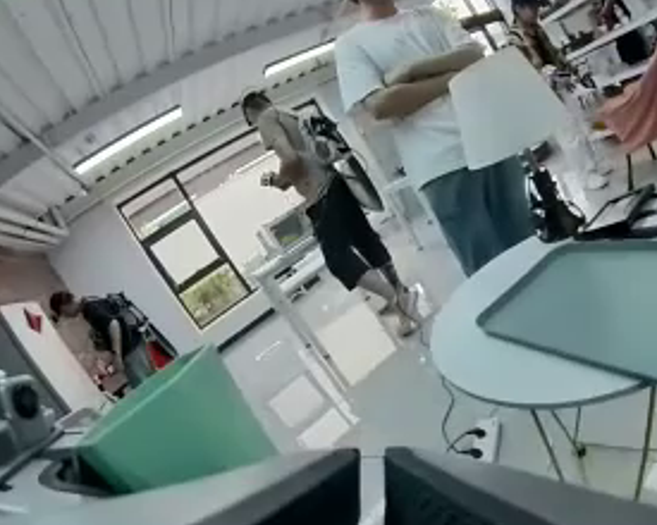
| the surface at (522, 89) compared to the surface at (72, 211), nearer | surface at (522, 89) |
| more distant of the surface at (507, 521) / the surface at (127, 263) | surface at (127, 263) |
| depth difference (the surface at (75, 249) farther than the surface at (588, 5)) (meters) | 1.78 |
| depth of the surface at (218, 249) (meters) | 4.82 |
